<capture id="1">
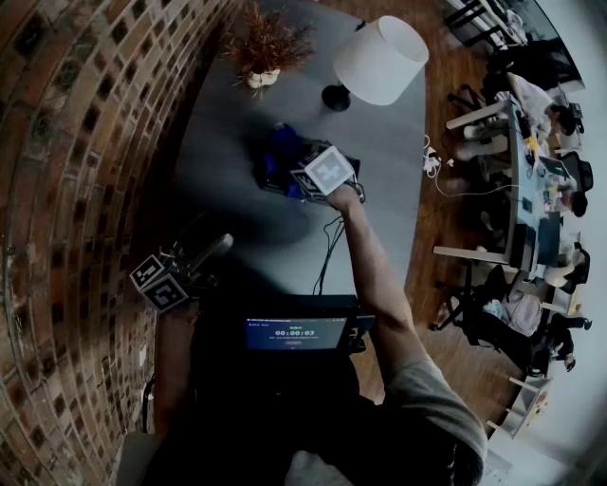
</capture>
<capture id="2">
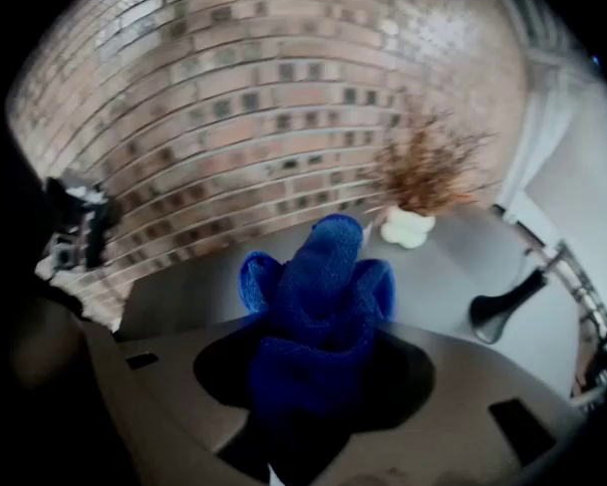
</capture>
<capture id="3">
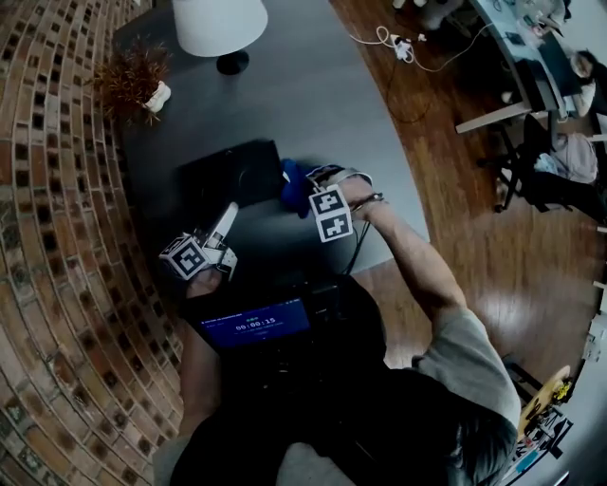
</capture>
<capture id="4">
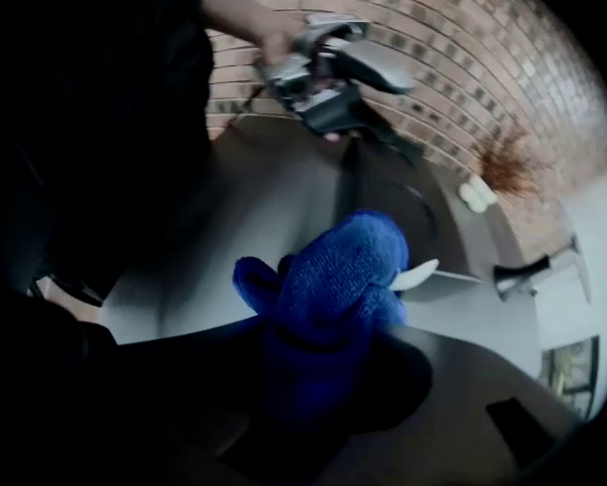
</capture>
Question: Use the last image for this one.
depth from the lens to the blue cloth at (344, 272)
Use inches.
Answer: 3.3 in

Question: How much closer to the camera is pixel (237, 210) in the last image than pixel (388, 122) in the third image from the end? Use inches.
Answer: 7.3 in

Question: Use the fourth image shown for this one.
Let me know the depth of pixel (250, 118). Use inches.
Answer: 13.1 in

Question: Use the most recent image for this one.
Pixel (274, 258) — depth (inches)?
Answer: 6.5 in

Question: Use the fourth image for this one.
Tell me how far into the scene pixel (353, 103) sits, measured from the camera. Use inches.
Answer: 5.8 in

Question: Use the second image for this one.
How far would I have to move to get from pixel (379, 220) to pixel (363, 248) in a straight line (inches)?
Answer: 4.8 in

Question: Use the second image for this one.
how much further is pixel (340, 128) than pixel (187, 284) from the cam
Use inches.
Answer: 3.0 in

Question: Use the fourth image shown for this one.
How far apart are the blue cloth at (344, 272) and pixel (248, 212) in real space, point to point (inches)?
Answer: 6.1 in

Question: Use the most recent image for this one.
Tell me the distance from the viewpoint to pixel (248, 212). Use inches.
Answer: 7.5 in

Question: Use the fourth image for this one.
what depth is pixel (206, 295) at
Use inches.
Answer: 5.4 in

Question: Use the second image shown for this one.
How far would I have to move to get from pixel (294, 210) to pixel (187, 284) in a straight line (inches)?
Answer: 14.8 in

